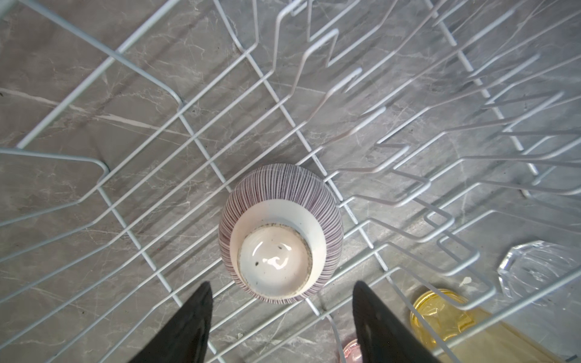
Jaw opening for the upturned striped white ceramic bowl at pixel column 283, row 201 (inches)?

3.8 inches

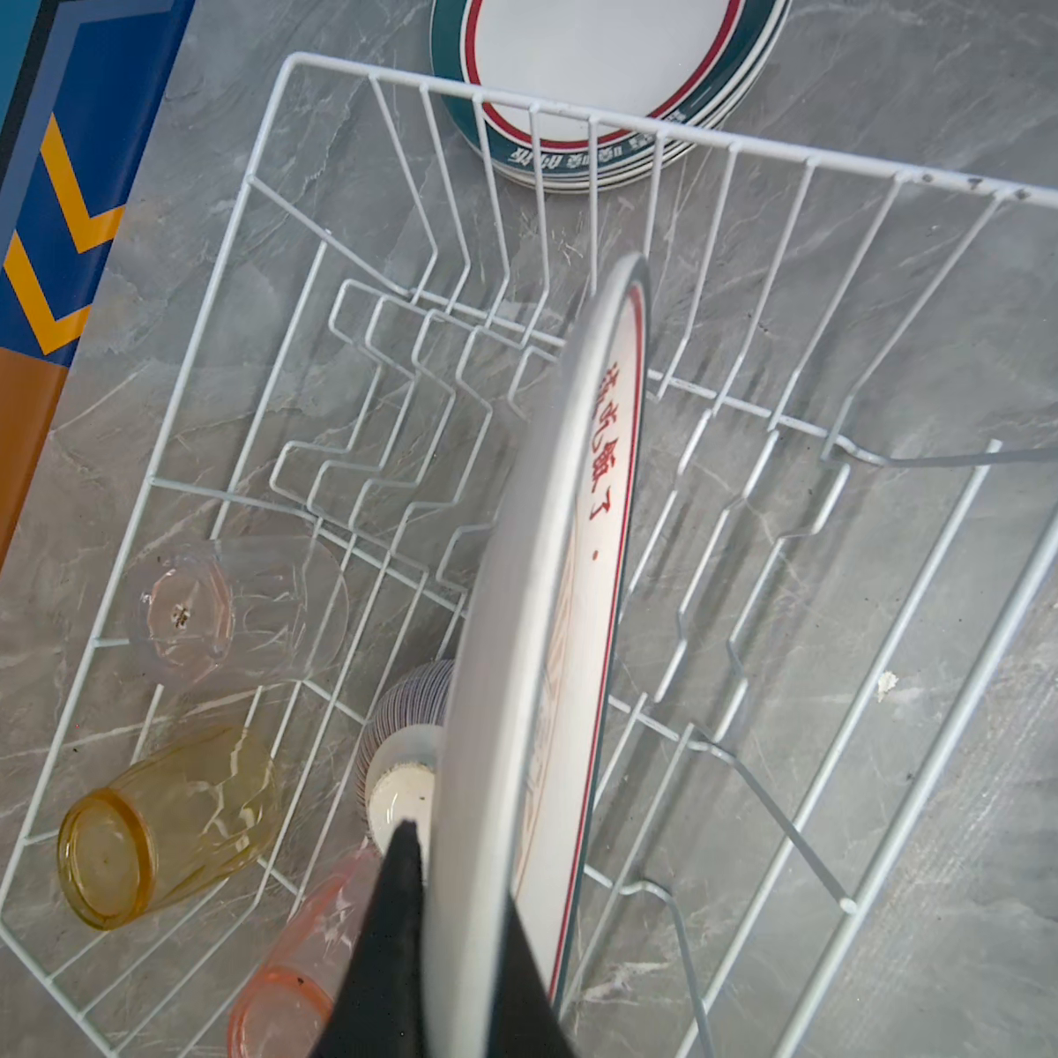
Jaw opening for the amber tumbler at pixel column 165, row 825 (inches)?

2.9 inches

